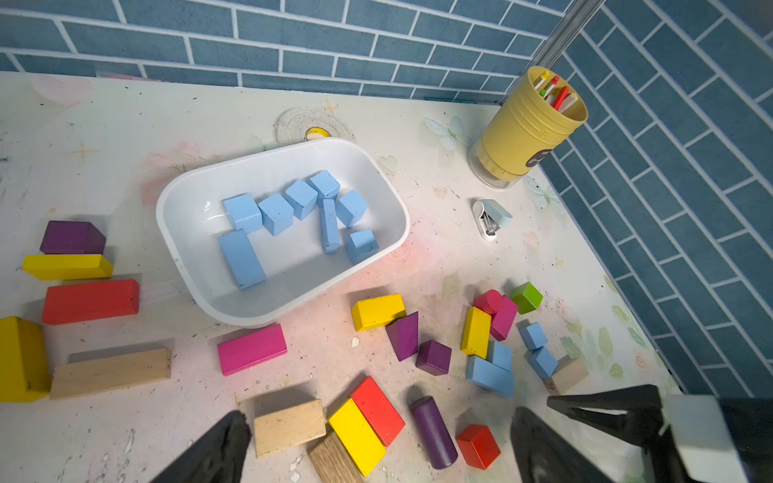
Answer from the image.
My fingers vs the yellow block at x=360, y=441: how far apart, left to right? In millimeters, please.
Left by 16 mm

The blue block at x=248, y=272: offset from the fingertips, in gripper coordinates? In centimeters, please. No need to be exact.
Left by 14 cm, down by 6 cm, forward by 19 cm

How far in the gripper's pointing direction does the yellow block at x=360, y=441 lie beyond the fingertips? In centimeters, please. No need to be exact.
10 cm

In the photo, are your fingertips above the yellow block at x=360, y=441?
Yes

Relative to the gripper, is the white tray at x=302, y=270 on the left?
Yes

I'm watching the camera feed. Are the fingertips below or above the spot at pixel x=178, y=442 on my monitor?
Above

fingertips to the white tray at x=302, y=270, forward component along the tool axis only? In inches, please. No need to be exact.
9 in

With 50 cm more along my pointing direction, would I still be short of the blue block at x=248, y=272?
No

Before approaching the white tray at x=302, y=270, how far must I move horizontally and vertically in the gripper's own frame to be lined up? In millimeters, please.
Left by 92 mm, down by 72 mm

